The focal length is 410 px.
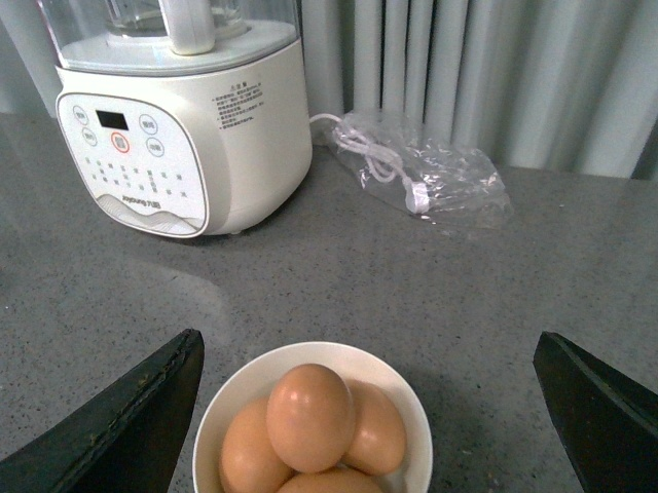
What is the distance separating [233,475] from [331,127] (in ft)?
1.488

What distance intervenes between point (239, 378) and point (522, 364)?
0.199 metres

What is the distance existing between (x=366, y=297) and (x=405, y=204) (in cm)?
14.9

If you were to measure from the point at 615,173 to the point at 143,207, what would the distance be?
548mm

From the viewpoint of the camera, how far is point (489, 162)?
43.3 cm

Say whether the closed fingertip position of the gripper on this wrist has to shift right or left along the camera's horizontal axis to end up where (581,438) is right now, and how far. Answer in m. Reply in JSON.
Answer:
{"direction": "right", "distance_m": 0.044}

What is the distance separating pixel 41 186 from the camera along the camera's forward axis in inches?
21.44

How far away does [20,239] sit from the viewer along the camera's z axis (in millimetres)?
445

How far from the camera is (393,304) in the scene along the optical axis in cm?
34.3

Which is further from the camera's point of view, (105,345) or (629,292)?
(629,292)

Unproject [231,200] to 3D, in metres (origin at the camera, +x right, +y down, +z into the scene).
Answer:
(-0.089, -0.046, 0.373)

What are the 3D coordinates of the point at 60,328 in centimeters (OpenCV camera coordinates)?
(-22.4, 6.4, 33.7)

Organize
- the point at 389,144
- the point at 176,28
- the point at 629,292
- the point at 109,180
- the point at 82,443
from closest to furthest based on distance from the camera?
the point at 82,443
the point at 176,28
the point at 629,292
the point at 109,180
the point at 389,144

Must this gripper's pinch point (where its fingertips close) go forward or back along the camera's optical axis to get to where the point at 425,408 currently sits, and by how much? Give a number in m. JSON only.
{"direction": "forward", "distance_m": 0.168}

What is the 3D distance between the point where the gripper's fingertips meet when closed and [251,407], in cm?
14.9

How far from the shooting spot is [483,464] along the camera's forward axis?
0.238m

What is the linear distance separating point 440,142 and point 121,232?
1.213ft

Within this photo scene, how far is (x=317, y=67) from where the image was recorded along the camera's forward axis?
53.5 centimetres

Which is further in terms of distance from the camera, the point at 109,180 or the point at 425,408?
the point at 109,180

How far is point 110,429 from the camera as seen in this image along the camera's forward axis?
6.6 cm

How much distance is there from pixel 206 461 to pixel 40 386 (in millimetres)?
172

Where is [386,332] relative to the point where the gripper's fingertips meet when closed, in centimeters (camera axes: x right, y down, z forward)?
(3.6, 4.1, 22.0)

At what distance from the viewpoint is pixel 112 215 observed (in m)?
0.414

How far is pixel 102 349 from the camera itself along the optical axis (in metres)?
0.318

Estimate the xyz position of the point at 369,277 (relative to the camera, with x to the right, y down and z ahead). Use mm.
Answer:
(36, 24, 371)

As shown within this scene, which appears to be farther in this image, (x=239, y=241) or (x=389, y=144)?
(x=389, y=144)

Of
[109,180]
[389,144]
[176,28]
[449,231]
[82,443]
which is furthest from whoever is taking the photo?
[389,144]
